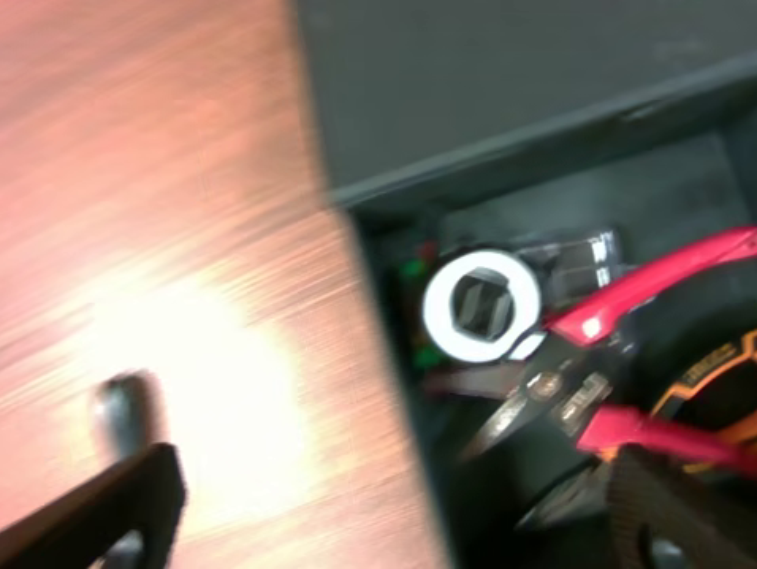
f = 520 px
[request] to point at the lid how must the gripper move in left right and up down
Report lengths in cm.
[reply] right 2.1cm; up 5.5cm
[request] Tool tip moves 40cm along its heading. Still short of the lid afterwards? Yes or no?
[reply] no
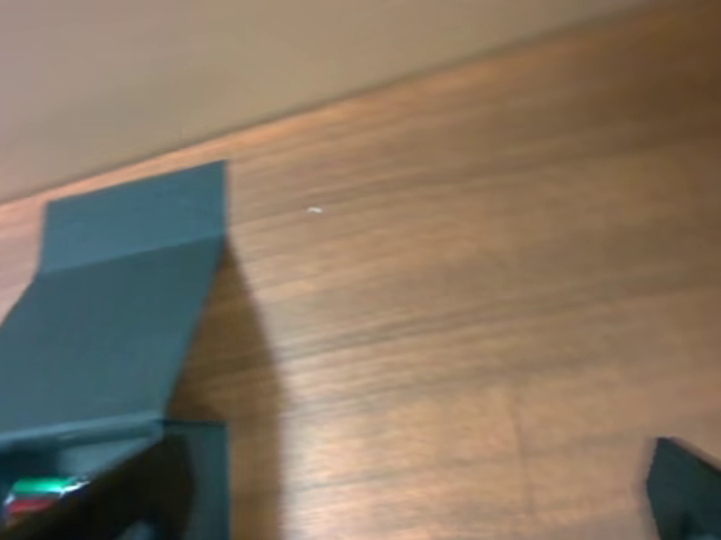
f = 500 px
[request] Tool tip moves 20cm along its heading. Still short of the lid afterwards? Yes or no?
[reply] yes
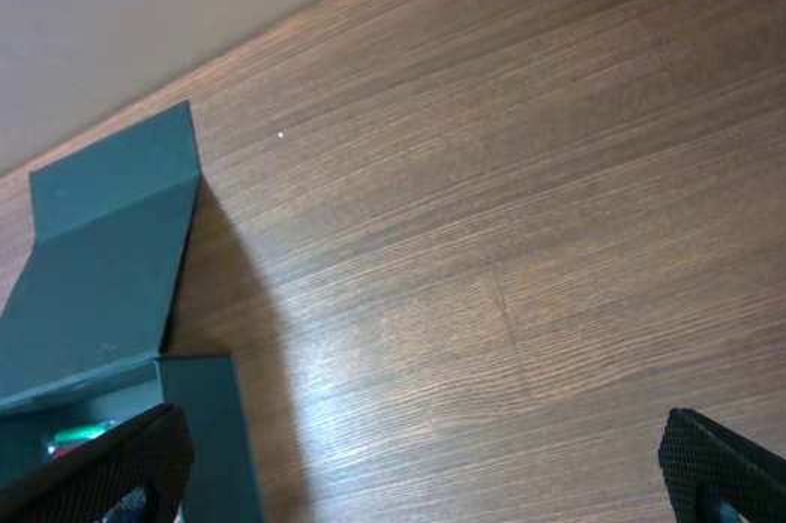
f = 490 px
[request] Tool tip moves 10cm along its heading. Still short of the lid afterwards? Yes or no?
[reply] yes
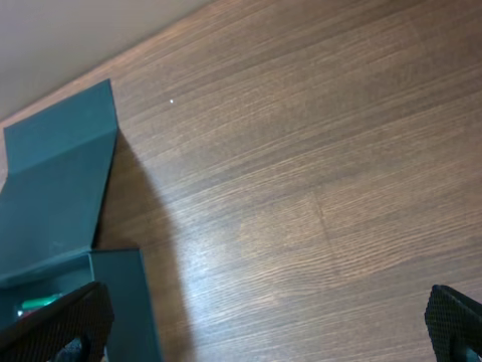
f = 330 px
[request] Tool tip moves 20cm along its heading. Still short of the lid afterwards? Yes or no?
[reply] yes
